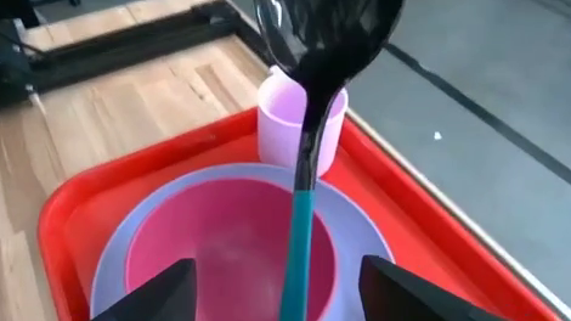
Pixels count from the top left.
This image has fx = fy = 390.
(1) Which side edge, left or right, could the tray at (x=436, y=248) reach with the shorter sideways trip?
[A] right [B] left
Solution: A
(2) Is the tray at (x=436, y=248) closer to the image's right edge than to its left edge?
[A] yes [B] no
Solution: A
